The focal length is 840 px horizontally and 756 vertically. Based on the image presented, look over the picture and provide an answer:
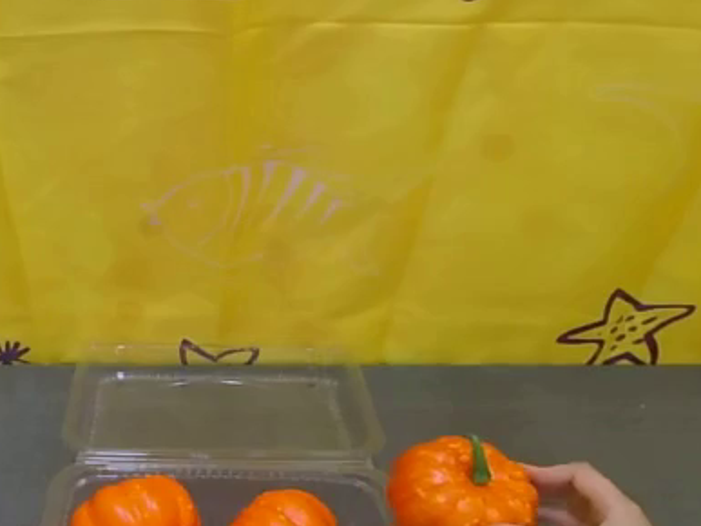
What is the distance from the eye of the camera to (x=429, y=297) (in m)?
0.730

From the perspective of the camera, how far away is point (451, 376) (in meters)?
0.744

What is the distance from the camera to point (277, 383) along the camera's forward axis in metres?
0.708

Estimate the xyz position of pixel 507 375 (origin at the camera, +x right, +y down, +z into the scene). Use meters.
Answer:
(0.131, 0.108, 0.760)

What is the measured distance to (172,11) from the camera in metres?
0.550

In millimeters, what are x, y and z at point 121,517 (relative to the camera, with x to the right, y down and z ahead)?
(-130, 165, 466)

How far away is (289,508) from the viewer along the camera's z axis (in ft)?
1.611

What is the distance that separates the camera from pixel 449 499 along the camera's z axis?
47.3cm

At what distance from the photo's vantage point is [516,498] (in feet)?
1.601

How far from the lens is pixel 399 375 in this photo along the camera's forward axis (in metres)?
0.735

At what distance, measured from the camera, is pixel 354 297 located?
71.7 centimetres
